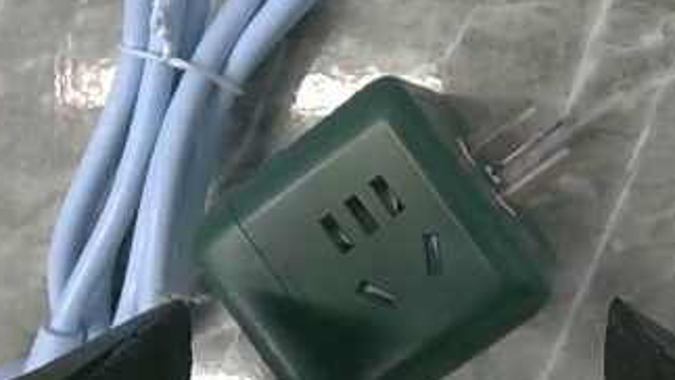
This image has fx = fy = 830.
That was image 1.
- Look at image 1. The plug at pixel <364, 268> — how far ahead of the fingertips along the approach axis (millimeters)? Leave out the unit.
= 15
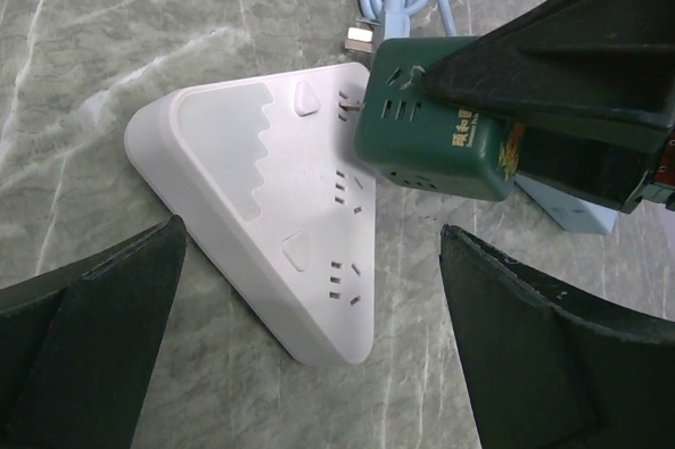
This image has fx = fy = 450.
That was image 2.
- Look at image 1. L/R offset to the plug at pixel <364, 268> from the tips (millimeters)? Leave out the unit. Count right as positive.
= -6
